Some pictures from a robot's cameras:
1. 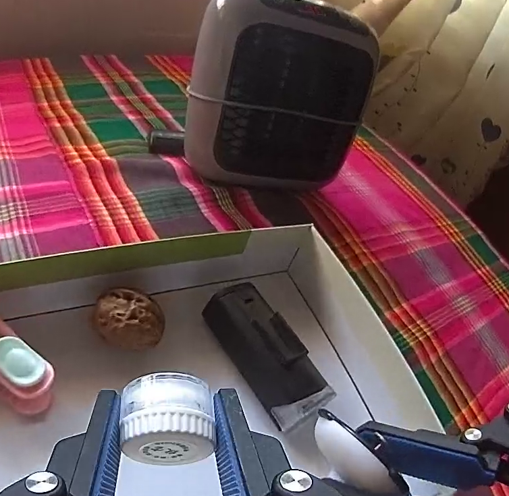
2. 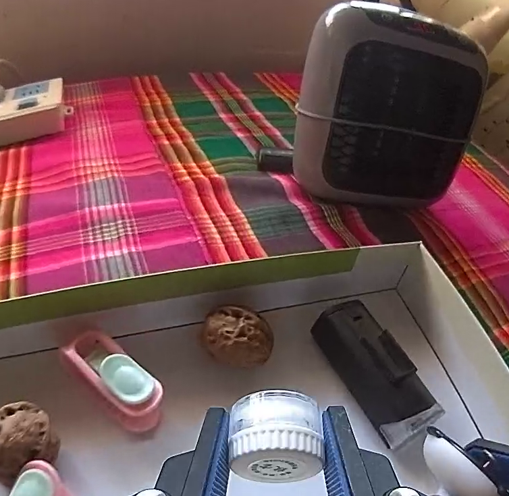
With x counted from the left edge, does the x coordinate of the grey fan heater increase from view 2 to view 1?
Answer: no
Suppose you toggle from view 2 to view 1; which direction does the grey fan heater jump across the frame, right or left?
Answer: left
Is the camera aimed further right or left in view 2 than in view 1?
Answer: left
